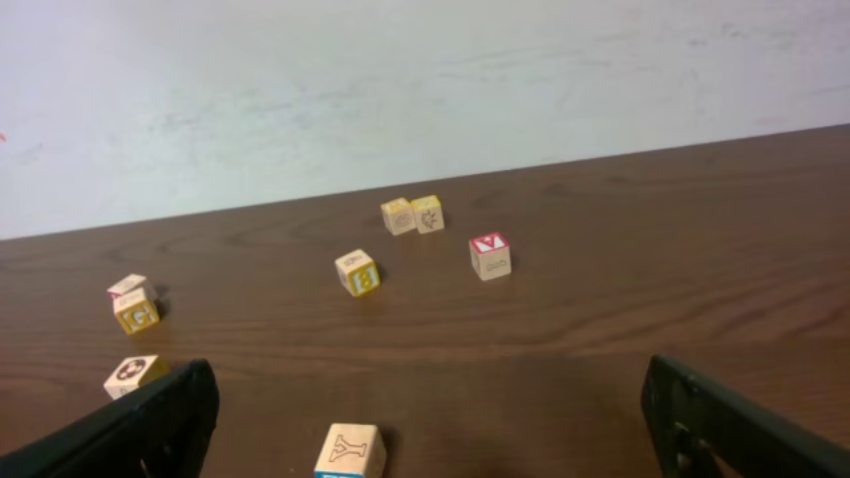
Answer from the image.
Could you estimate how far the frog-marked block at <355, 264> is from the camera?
39.9 cm
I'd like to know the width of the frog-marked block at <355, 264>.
3.4 cm
